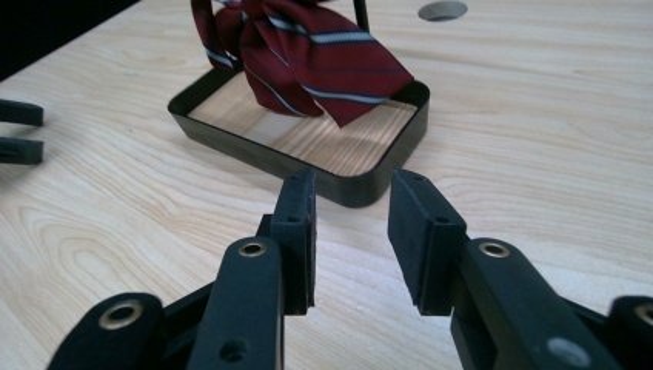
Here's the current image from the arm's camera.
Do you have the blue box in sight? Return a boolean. False
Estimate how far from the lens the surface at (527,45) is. Roughly 28.1 cm.
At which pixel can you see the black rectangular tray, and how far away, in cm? (253,142), 22.2 cm
